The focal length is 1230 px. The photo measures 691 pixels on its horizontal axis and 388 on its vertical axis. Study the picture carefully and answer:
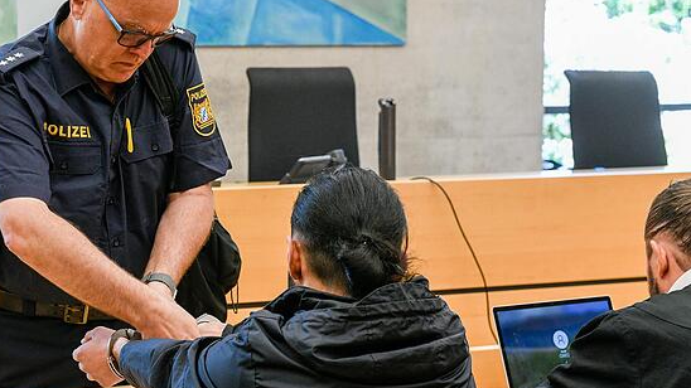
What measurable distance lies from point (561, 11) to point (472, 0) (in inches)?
33.2

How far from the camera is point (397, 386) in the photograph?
1716mm

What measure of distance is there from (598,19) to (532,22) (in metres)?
0.76

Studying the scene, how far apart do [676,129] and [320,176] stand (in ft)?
18.4

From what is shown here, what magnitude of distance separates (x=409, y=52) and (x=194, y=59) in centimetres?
346

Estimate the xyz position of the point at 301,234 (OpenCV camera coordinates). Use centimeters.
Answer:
(-6, 6, 182)

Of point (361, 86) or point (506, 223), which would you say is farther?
point (361, 86)

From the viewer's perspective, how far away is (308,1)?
18.7ft

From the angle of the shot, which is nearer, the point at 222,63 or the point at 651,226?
the point at 651,226

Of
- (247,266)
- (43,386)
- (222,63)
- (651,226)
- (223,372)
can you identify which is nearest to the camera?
(223,372)

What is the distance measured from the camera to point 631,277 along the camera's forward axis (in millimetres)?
4216

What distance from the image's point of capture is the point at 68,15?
243cm

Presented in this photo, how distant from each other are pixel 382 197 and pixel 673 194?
20.3 inches

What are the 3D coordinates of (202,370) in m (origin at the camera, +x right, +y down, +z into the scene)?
(-0.21, 0.26, 1.78)

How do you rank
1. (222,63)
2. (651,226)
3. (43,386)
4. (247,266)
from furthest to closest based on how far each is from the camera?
(222,63) → (247,266) → (43,386) → (651,226)

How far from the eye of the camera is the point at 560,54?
6741 millimetres

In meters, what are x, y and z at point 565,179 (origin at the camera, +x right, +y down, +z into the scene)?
(0.73, -0.05, 4.11)

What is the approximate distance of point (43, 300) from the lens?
7.80 feet

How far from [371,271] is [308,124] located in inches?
116

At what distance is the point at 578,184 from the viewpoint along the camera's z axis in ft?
13.5

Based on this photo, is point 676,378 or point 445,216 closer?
point 676,378

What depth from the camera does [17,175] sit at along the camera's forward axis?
221 centimetres

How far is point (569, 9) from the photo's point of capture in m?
6.75
